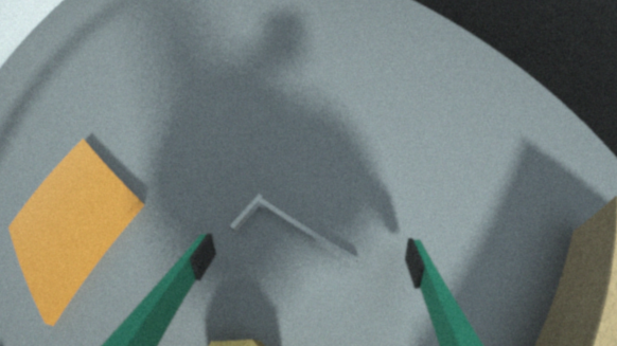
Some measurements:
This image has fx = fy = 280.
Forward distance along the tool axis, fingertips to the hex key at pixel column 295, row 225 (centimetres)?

1.5 centimetres

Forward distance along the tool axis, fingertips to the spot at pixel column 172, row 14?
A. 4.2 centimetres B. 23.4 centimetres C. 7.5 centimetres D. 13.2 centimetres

B

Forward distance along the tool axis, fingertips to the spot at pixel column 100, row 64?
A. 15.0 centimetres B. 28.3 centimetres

A

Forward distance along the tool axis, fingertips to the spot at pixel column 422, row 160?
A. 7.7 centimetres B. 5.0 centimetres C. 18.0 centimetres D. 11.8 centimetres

B

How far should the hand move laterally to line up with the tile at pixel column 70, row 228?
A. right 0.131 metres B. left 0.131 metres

B

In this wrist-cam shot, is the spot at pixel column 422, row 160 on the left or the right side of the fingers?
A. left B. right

B

